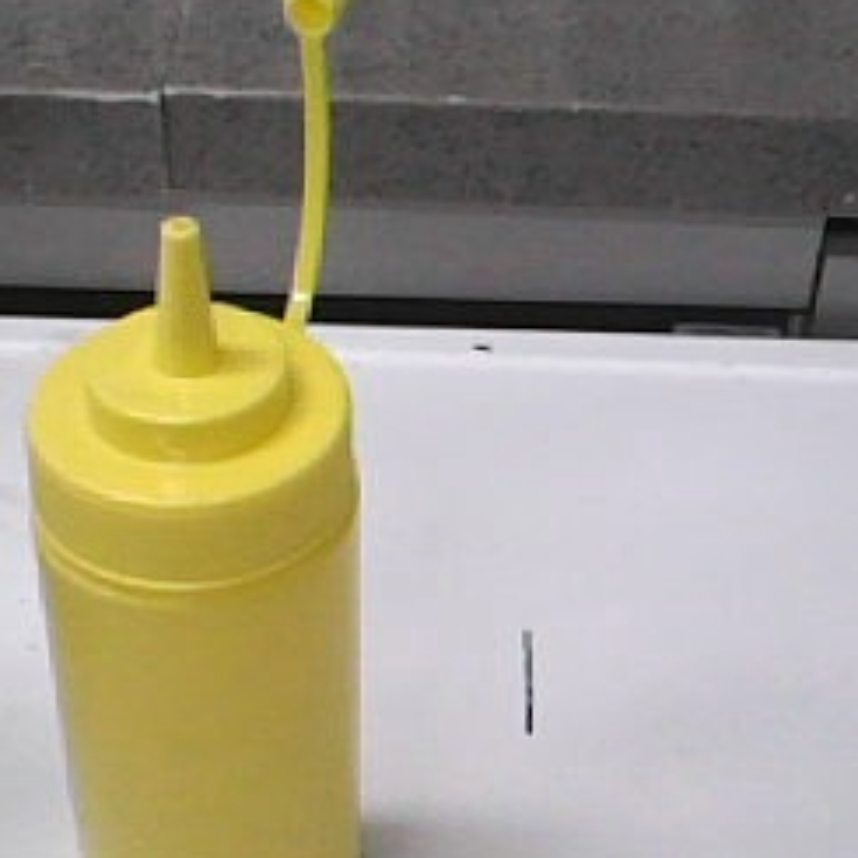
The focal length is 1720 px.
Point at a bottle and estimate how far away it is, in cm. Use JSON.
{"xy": [183, 429], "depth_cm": 30.0}
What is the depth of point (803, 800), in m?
0.45
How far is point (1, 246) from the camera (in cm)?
59.2
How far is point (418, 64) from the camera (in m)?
0.57
